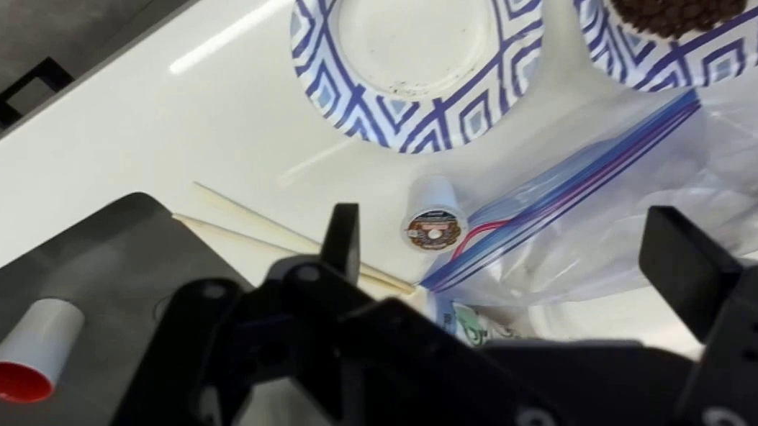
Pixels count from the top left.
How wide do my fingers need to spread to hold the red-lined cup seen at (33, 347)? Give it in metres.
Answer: 0.090 metres
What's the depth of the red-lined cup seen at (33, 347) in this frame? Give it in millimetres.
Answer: 691 millimetres
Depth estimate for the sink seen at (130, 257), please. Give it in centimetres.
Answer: 71.1 centimetres
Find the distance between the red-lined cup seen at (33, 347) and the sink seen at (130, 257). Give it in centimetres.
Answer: 16.5 centimetres
